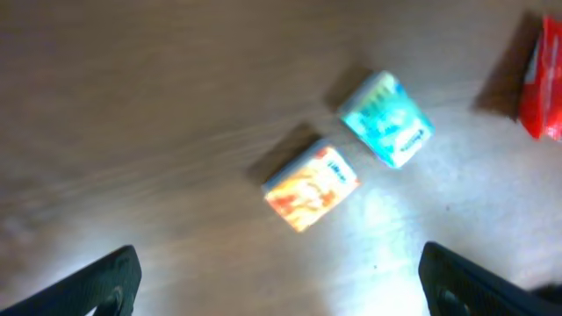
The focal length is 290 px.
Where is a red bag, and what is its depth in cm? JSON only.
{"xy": [543, 79], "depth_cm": 26.2}
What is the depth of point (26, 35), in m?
0.196
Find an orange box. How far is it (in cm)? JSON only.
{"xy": [313, 186], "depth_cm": 25.6}
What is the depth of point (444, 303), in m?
0.083
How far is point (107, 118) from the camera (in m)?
0.225
